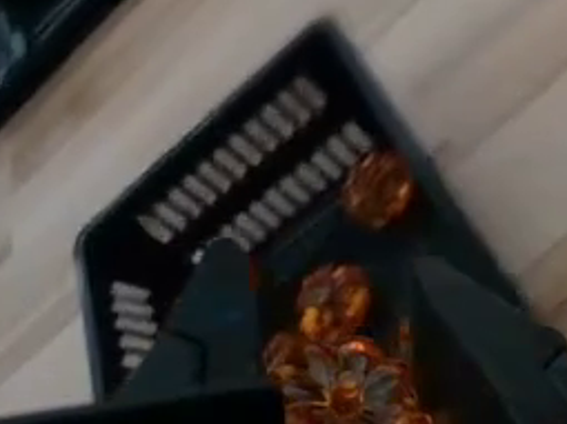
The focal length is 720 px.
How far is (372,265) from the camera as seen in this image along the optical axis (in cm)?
22.7

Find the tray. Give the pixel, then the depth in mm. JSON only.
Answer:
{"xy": [256, 205], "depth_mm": 245}

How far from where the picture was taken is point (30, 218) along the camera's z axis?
0.381m

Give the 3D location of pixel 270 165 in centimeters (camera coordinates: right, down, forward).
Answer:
(-0.4, -1.6, 23.6)

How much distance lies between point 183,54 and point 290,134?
0.145 metres

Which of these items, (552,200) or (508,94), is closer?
(552,200)

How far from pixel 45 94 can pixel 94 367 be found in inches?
10.38

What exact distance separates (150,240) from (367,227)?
7.2 centimetres

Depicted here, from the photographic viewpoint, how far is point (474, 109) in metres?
0.231

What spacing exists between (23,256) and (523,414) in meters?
0.339

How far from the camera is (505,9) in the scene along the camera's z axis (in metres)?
0.240

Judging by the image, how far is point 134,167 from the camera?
1.114ft

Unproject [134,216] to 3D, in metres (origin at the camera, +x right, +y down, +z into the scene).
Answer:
(-0.048, 0.001, 0.237)

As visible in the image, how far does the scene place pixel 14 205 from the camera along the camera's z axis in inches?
15.66

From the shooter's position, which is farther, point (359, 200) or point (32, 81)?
point (32, 81)

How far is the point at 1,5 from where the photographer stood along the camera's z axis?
1.557 ft

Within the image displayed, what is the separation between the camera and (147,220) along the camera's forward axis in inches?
9.40

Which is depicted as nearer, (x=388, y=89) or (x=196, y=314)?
(x=196, y=314)
